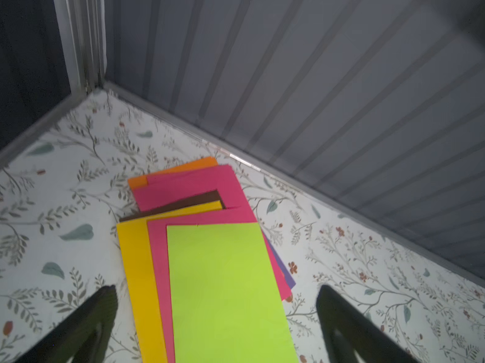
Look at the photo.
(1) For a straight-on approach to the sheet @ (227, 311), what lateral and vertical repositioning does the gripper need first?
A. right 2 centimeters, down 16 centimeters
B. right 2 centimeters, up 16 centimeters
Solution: A.
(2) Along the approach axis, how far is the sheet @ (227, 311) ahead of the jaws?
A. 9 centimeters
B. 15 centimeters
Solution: A.
